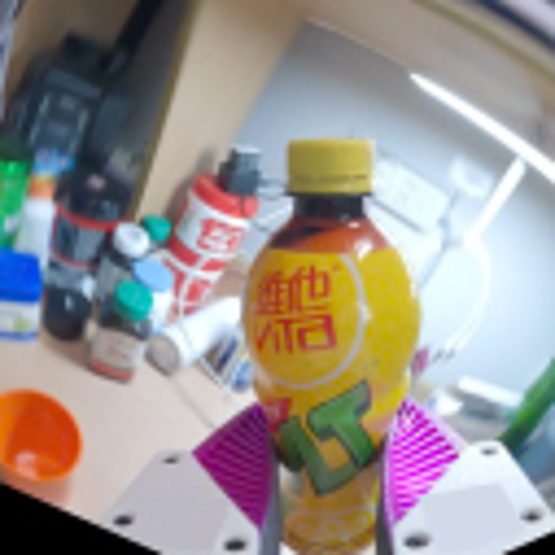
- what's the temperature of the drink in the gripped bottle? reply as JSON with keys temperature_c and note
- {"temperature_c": null, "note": "can't tell from a photo"}
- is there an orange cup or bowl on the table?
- Yes, on the left
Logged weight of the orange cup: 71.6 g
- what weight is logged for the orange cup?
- The orange cup's logged weight is 71.6 g.
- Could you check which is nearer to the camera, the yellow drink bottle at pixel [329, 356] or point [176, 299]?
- The yellow drink bottle at pixel [329, 356].
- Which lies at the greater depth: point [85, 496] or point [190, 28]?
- Point [190, 28].
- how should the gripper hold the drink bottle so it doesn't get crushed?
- Gently, with light even pressure
